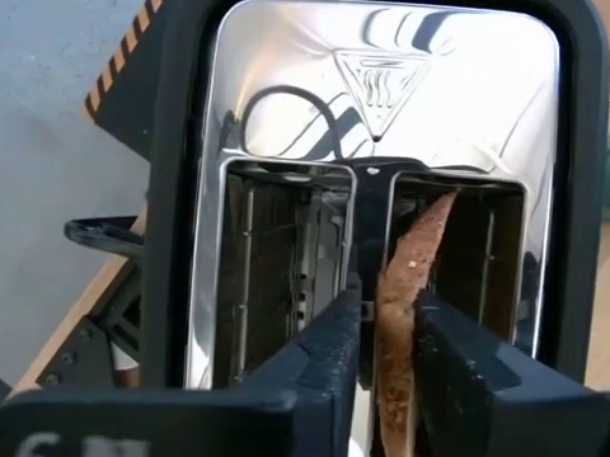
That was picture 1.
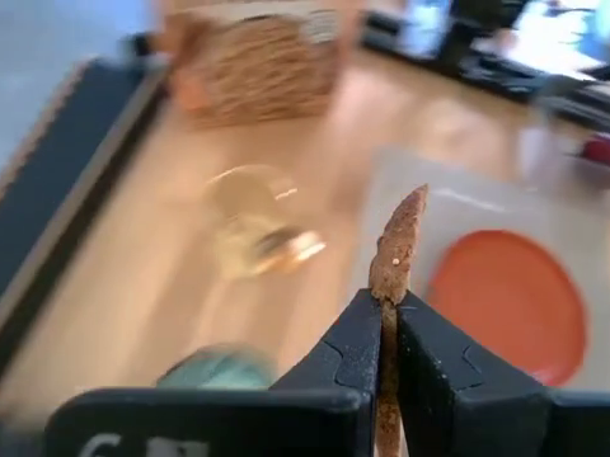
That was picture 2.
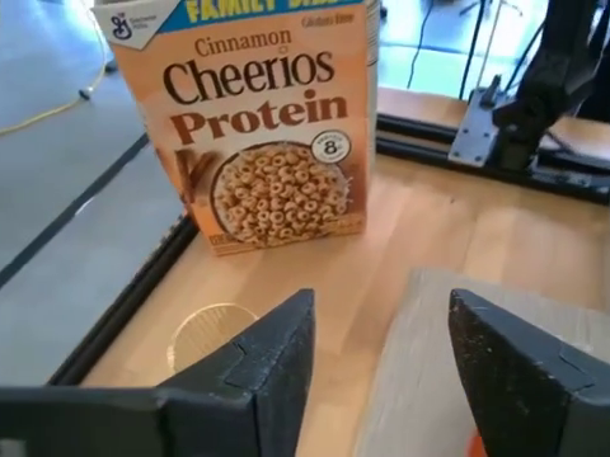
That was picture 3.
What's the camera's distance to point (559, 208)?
20 inches
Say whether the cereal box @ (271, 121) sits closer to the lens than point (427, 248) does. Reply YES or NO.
YES
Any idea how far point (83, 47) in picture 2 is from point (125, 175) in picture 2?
62 inches
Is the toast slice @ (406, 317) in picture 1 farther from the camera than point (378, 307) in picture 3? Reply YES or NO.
NO
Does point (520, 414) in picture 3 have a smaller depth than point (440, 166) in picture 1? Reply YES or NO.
YES
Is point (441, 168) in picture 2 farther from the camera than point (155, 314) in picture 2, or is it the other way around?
point (441, 168) in picture 2
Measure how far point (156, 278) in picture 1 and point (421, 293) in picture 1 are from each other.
3 inches
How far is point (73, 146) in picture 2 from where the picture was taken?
20 inches
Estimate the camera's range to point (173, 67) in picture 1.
4 inches
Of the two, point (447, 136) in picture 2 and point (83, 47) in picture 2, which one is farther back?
point (83, 47) in picture 2
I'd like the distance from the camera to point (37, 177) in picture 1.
47 inches
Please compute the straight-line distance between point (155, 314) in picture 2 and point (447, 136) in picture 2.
18 inches
